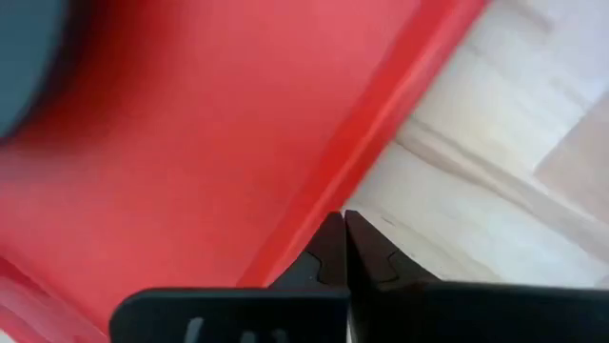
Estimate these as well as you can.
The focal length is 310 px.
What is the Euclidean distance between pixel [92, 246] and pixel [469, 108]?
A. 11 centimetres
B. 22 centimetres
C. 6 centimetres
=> B
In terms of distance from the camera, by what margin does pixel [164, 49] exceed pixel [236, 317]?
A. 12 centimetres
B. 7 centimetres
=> A
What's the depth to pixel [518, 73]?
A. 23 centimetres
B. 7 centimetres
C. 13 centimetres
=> C
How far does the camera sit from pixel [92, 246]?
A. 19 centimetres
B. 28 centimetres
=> A
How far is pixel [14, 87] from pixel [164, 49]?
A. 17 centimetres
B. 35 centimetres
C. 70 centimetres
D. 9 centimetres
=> D
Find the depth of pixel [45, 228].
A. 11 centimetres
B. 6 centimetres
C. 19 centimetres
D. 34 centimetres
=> C
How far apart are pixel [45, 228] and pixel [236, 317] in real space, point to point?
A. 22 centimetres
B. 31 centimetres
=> A
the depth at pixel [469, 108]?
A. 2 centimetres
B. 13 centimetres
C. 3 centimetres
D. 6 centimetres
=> B
